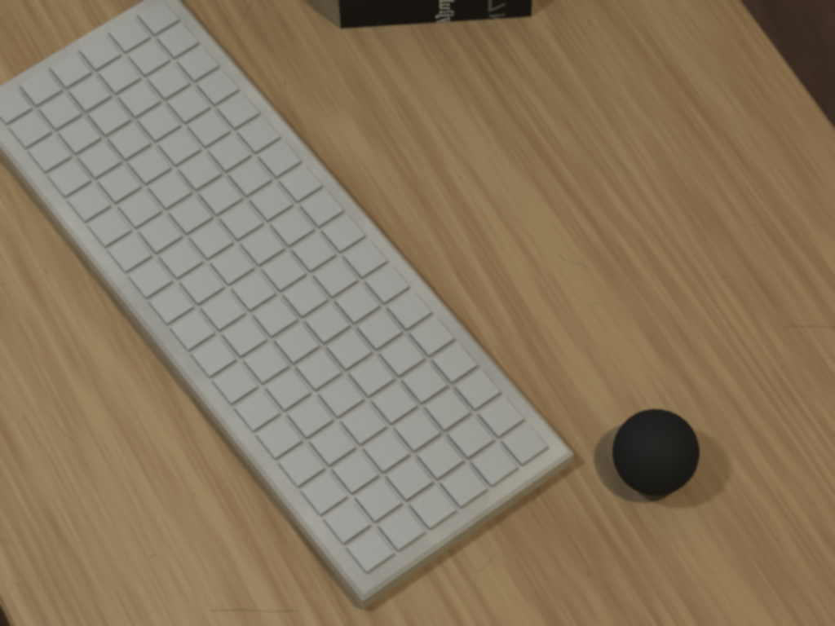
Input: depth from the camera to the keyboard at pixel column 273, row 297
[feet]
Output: 4.3 ft
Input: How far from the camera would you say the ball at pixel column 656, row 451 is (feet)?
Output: 4.0 ft
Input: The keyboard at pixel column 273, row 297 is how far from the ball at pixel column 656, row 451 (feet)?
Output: 0.7 ft
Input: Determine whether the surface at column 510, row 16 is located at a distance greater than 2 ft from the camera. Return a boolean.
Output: true
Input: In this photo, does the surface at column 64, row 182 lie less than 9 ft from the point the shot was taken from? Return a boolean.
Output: true
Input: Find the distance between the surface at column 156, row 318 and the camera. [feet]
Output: 4.2 ft
